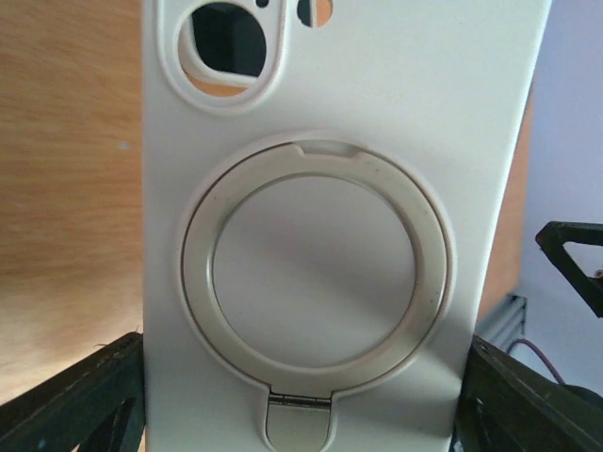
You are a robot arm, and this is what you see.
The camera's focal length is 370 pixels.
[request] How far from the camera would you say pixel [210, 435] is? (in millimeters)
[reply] 89 millimeters
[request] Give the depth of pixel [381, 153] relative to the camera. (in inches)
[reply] 2.8 inches
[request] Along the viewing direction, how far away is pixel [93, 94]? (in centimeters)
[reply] 12.6 centimeters
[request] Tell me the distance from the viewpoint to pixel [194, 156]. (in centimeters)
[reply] 7.0 centimeters
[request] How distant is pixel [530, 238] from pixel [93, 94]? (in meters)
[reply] 0.702 meters
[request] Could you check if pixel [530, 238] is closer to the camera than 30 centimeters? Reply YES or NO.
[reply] NO
